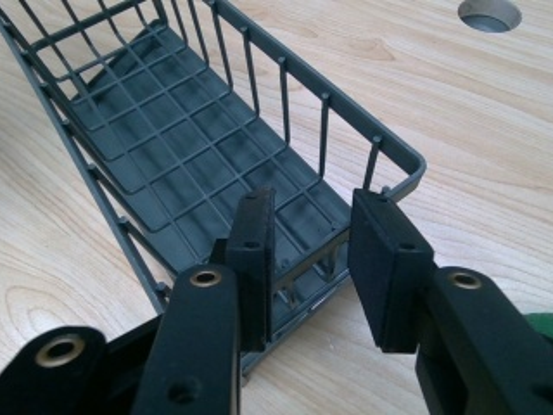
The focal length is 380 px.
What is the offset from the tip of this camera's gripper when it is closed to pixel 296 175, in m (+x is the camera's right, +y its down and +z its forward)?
(0.000, -0.024, 0.095)

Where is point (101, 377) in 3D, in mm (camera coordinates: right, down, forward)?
(-27, 26, 58)

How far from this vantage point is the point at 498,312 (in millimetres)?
61

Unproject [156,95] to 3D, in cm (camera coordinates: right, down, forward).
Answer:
(-7.7, -7.1, 24.1)

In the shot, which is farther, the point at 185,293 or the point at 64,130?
the point at 64,130

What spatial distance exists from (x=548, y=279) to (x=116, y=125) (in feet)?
0.88

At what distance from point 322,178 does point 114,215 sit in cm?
11.1

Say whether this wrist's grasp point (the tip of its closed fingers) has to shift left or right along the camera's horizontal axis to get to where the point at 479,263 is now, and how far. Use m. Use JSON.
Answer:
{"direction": "right", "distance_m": 0.101}

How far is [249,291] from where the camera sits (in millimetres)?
77

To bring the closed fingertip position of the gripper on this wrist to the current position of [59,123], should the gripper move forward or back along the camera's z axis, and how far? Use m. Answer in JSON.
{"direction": "forward", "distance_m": 0.033}

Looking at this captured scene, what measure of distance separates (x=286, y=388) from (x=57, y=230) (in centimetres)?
16.9

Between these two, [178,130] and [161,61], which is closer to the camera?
[178,130]

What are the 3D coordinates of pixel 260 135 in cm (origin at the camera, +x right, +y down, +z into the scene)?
(-1.0, -4.3, 22.6)

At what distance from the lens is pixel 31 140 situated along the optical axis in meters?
0.28

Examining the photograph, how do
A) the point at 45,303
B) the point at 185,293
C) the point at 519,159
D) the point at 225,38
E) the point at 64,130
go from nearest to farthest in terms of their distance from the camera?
the point at 185,293 < the point at 64,130 < the point at 45,303 < the point at 519,159 < the point at 225,38

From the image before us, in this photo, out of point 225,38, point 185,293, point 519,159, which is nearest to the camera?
point 185,293

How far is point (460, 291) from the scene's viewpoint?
2.61 inches

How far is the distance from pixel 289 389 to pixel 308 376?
11mm

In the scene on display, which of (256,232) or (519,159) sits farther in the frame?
(519,159)

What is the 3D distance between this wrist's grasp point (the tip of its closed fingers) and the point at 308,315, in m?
0.07

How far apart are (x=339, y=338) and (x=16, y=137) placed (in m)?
0.27

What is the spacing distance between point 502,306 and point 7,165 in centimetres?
31.2

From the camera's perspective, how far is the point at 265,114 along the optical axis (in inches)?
10.66

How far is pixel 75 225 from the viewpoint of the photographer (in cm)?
23.8

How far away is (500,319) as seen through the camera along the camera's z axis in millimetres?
60

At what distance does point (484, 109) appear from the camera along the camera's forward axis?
257 mm

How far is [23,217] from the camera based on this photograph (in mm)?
245
